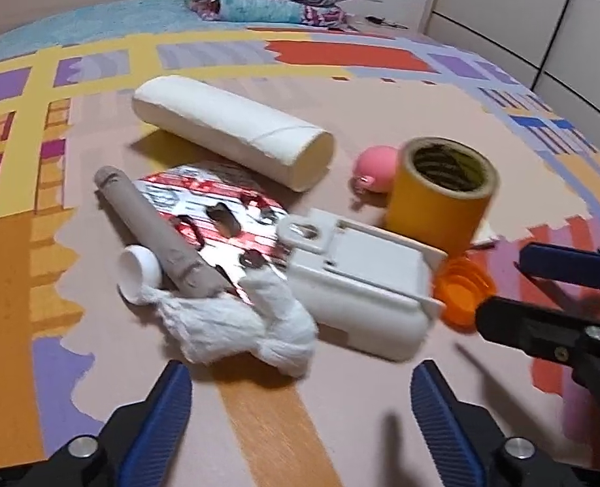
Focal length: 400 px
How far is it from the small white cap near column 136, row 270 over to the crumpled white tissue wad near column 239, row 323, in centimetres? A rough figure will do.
5 centimetres.
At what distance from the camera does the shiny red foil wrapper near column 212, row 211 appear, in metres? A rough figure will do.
0.17 metres.
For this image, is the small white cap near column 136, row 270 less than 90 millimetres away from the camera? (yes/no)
No.
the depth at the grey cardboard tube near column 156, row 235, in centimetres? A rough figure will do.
14 centimetres.
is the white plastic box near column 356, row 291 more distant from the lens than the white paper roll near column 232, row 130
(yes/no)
No.
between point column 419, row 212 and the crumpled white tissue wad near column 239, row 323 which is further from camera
Point column 419, row 212.
